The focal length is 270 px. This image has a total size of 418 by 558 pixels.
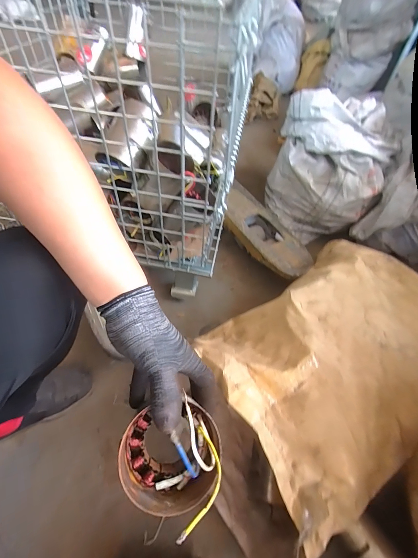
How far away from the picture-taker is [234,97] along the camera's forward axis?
1.373 ft

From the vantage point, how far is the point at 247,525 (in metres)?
0.518

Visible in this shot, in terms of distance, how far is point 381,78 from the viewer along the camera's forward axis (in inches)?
65.56

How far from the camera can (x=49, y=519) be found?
0.515m

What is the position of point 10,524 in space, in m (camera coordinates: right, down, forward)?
(-0.368, 0.454, 0.502)

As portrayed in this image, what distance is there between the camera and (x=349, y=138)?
2.595 ft

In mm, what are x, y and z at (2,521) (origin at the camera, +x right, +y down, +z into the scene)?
(-382, 449, 502)

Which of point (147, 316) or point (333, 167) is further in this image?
point (333, 167)

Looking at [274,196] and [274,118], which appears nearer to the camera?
[274,196]

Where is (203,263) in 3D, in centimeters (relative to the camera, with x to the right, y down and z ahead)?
(-1.5, -4.3, 75.4)

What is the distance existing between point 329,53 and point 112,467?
2435mm

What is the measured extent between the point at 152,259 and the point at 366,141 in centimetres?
71.9

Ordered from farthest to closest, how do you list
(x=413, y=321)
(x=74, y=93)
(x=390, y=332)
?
(x=74, y=93) > (x=413, y=321) > (x=390, y=332)

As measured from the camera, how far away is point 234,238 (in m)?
0.960

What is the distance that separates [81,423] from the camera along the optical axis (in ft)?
2.024

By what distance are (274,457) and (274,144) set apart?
1.716 meters

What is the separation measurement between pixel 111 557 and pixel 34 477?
0.211 meters

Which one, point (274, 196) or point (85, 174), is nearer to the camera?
point (85, 174)

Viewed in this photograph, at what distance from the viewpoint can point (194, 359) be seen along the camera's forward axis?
0.312 meters

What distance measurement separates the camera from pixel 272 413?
14.23 inches

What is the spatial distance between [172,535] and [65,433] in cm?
30.1

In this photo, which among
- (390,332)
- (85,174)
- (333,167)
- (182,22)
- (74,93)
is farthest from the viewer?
(333,167)

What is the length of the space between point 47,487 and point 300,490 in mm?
508
